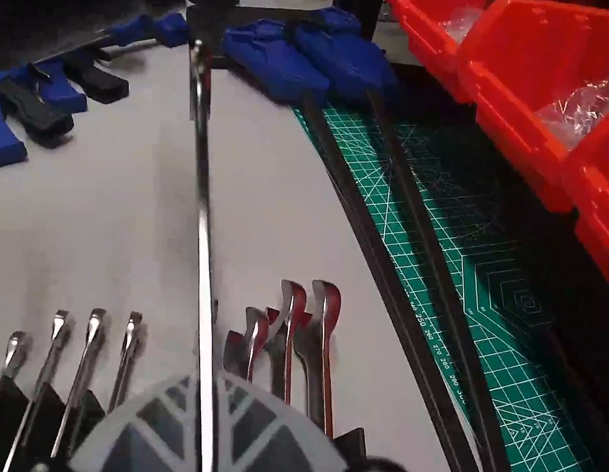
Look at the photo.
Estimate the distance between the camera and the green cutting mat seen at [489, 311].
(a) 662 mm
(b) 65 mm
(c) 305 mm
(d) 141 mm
(c) 305 mm
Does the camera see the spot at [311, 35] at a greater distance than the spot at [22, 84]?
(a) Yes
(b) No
(a) Yes
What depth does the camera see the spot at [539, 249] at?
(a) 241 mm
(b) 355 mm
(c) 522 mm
(b) 355 mm
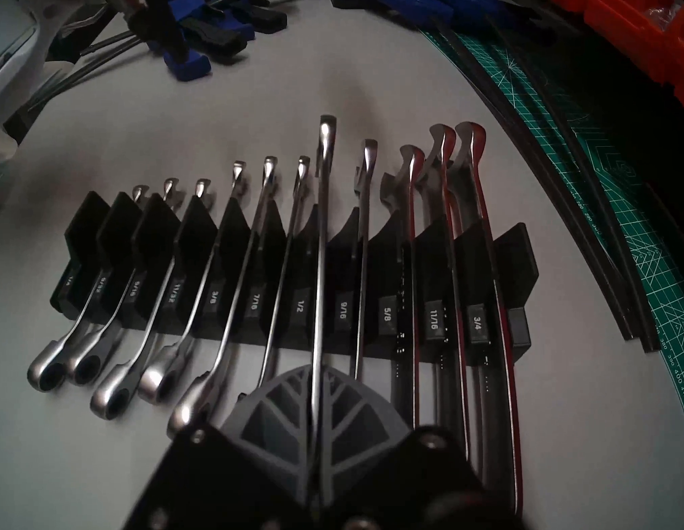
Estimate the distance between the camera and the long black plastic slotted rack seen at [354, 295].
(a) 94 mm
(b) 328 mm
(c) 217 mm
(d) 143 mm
(d) 143 mm
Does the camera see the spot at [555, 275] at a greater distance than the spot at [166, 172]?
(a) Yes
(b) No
(b) No
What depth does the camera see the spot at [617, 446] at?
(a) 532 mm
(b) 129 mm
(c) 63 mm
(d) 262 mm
(b) 129 mm
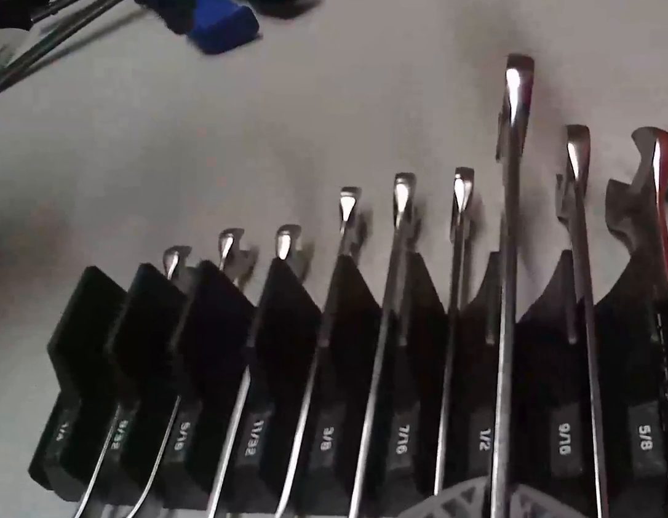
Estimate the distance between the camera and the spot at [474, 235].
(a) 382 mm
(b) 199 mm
(b) 199 mm
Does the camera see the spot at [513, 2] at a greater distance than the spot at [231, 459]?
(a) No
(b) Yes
(b) Yes
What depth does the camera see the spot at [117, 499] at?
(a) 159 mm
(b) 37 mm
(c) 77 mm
(a) 159 mm
